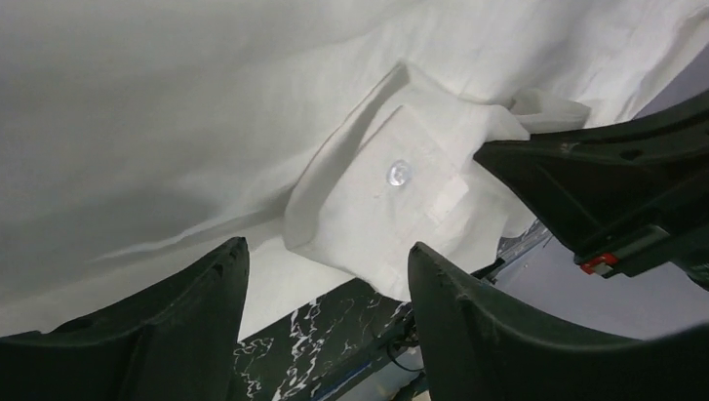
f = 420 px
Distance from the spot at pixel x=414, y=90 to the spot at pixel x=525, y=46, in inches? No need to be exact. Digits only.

3

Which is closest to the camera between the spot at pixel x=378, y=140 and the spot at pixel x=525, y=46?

spot at pixel x=378, y=140

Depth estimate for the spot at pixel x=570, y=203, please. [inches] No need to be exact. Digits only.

10

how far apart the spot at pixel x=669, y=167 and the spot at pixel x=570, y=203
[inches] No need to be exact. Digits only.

2

